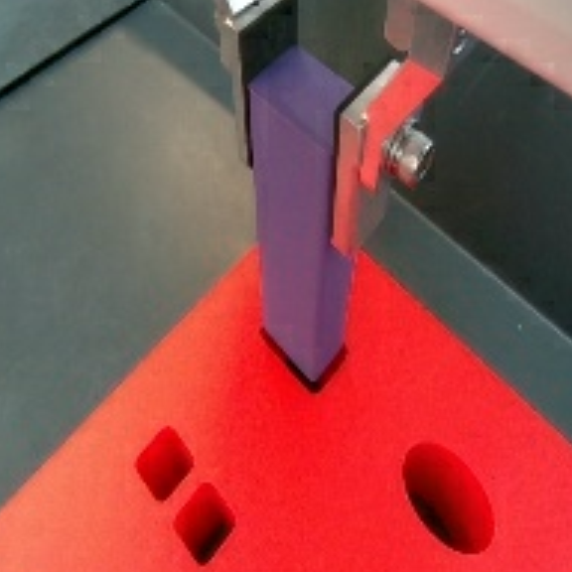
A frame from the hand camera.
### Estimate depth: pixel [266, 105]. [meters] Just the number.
0.129

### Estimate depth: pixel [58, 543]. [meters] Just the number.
0.173

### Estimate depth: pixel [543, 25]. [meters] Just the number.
0.065

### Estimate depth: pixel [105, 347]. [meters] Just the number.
0.264

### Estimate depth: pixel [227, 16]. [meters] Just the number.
0.123

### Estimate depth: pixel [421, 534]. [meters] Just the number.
0.175

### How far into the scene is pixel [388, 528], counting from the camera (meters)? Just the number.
0.176

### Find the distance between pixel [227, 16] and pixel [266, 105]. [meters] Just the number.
0.020

